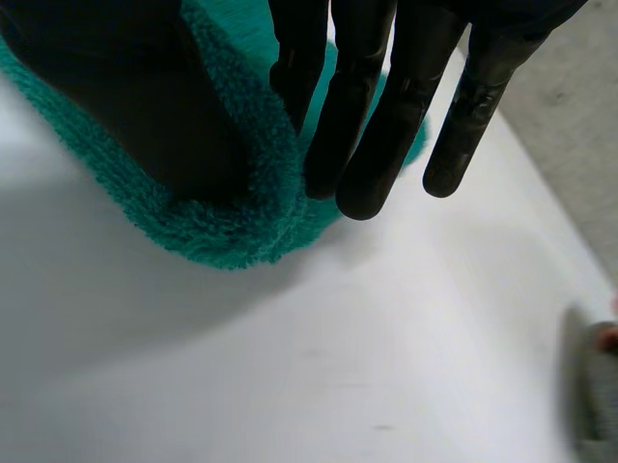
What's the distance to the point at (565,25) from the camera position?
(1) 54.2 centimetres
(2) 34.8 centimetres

(1) 54.2 centimetres

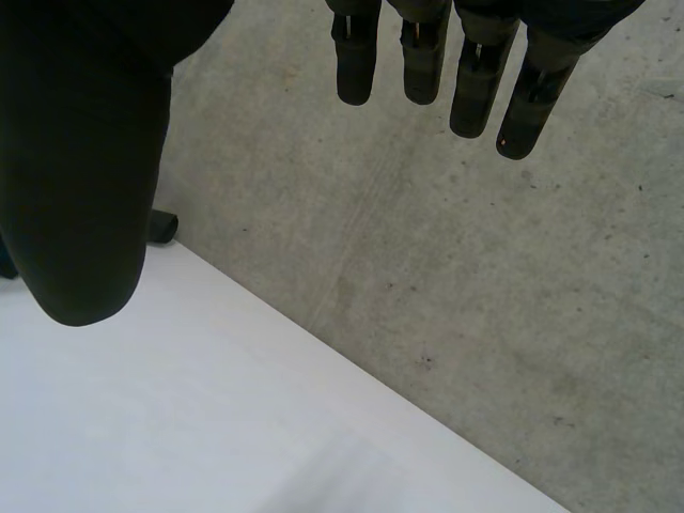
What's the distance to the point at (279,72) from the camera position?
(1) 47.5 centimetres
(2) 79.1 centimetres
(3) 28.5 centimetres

(2) 79.1 centimetres

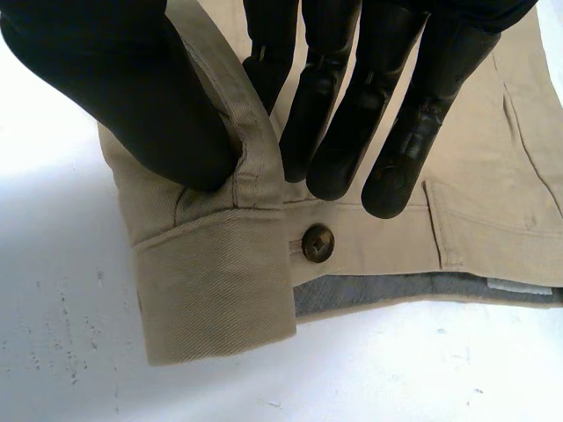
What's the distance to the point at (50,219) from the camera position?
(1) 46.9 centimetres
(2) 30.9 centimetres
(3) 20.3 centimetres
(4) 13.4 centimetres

(4) 13.4 centimetres

